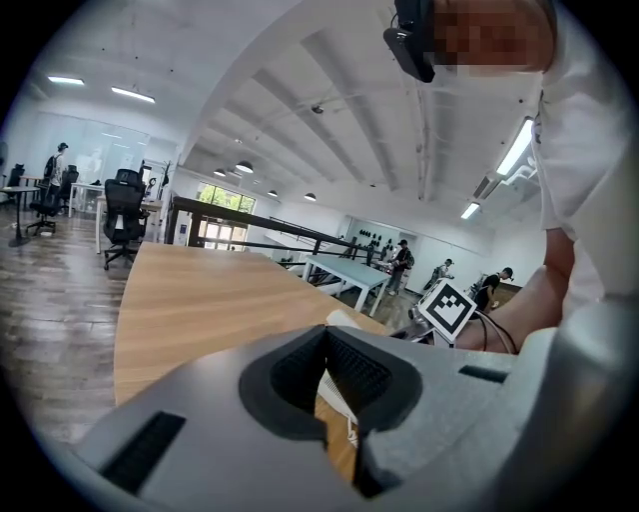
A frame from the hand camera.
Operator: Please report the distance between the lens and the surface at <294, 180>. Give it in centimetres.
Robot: 703.5 centimetres.
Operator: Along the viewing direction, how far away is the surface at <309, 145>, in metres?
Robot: 4.363 metres.
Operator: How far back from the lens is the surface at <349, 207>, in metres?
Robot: 6.010 metres.
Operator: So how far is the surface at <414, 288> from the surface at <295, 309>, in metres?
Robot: 5.717 metres.
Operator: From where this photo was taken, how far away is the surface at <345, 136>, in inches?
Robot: 135.9 inches.
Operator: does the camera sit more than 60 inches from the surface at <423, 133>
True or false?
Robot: True.
